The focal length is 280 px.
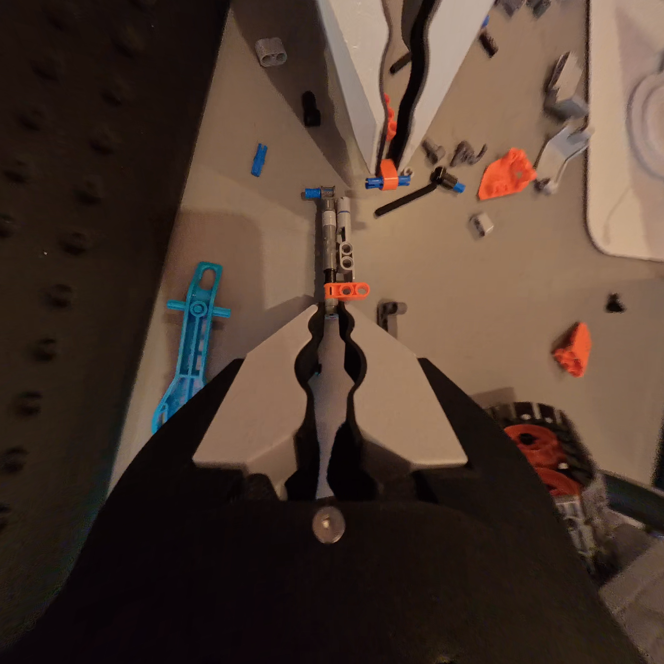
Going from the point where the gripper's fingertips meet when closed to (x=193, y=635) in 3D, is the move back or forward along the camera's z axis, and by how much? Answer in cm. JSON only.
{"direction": "back", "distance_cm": 11.4}

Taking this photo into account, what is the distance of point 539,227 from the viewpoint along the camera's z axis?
0.212m

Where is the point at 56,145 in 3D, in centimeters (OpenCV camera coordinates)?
(-11.0, -7.4, 11.1)

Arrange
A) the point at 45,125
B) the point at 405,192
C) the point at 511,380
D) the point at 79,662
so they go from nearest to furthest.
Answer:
the point at 79,662 < the point at 45,125 < the point at 405,192 < the point at 511,380

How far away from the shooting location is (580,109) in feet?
0.646

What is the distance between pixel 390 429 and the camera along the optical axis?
0.233ft

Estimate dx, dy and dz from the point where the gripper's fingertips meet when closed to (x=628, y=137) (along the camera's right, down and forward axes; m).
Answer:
(0.248, -0.149, 0.081)

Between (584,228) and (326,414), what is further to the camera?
(584,228)

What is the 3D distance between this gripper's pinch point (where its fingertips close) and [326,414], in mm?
65

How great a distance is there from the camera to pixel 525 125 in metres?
0.207

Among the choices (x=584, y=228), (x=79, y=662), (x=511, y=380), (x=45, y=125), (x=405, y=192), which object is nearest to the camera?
(x=79, y=662)

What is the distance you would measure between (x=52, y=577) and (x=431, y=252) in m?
0.247

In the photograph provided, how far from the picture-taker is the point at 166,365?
141mm

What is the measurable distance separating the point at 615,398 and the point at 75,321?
0.371 metres

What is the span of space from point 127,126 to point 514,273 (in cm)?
24.2

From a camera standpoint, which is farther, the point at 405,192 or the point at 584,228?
the point at 584,228

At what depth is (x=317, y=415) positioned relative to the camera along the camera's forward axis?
164mm

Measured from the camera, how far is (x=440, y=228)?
0.615 ft

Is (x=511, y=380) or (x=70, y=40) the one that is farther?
(x=511, y=380)

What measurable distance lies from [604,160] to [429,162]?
0.165 metres

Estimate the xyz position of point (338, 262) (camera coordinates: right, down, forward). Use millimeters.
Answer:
(3, -37, 149)

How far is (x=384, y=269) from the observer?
0.577ft

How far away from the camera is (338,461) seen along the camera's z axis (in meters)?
0.166

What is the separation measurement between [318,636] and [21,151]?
0.579 feet

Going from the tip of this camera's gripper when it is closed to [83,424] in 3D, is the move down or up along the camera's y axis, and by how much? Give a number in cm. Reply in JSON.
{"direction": "down", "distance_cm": 5.3}

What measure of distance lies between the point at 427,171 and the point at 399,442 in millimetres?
183

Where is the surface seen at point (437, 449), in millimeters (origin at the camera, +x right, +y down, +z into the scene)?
(25, 28, 66)
